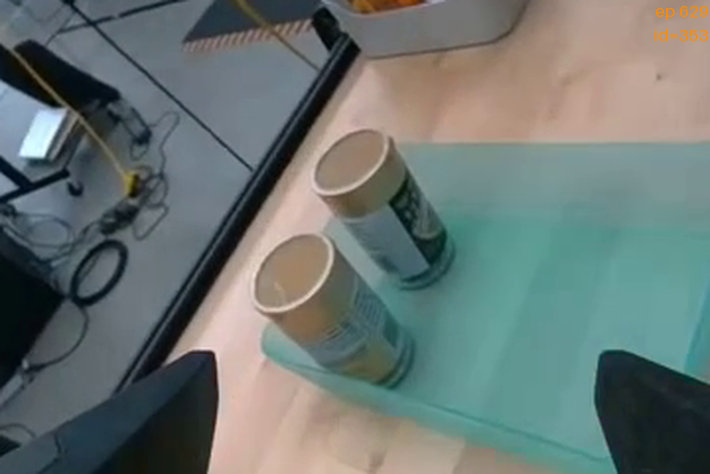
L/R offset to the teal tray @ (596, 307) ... 145 millimetres to the right
